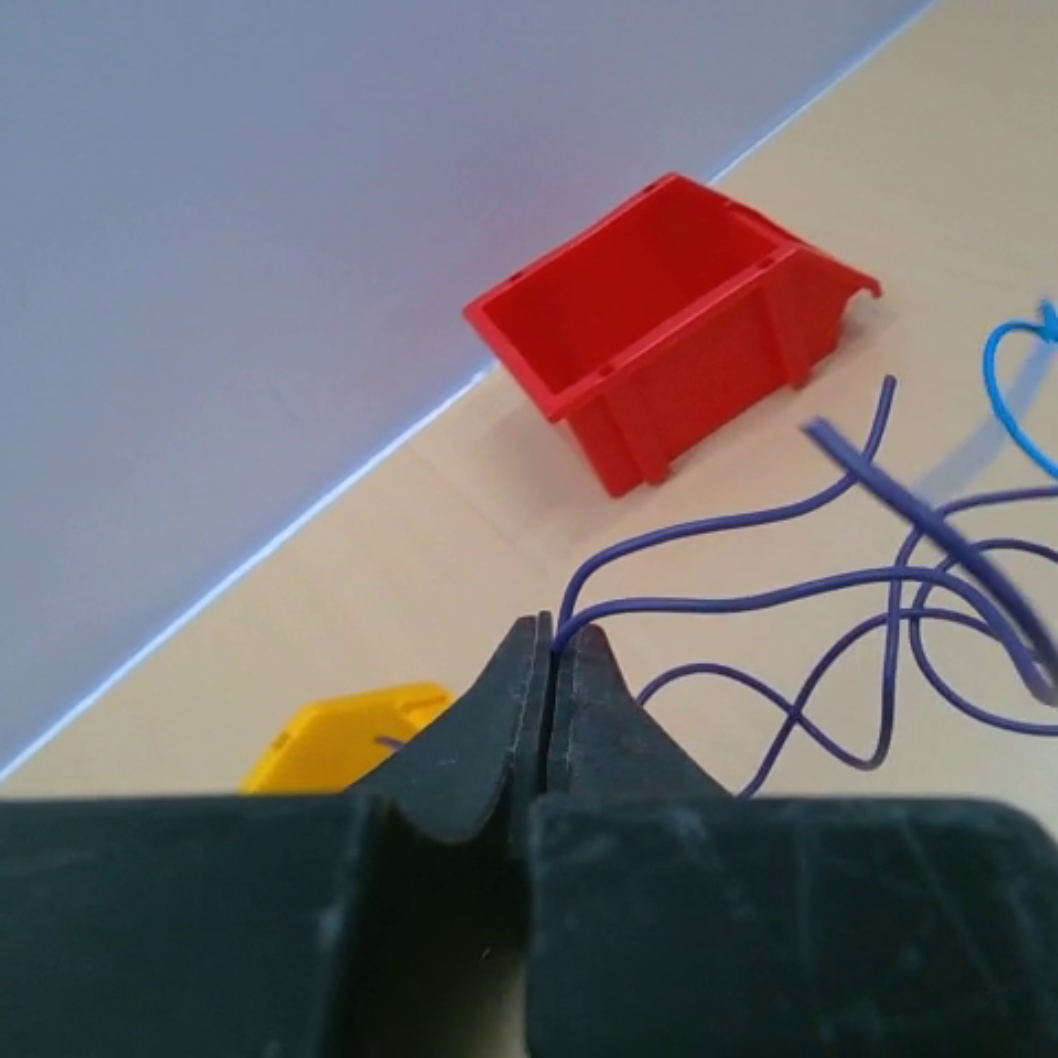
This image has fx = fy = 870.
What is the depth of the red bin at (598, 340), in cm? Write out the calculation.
Real size ≈ 13.1 cm
Edge pixels: (613, 213), (746, 408)
Size in pixels = sqrt((746 - 613)^2 + (408 - 213)^2) = 236 px
Depth = focal length * real size / size in pixels = 870 * 13.1 / 236 = 48.3 cm
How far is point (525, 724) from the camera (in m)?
0.096
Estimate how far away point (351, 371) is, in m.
0.520
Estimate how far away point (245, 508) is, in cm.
52.1
